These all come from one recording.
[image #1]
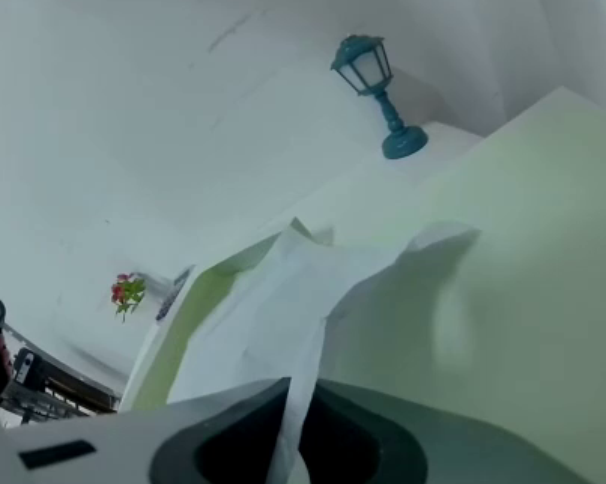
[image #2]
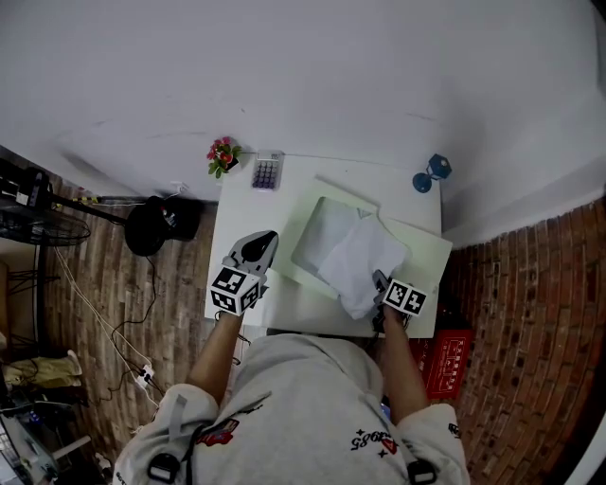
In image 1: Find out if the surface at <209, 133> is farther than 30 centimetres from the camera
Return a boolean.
True

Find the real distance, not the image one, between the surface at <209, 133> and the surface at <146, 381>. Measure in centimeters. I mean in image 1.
40.1

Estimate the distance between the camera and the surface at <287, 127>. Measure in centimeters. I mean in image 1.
37.5

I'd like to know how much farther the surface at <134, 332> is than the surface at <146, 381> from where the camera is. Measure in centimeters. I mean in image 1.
49.4

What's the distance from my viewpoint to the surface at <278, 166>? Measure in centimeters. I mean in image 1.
41.3

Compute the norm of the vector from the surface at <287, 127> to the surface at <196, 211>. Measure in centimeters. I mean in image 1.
25.1

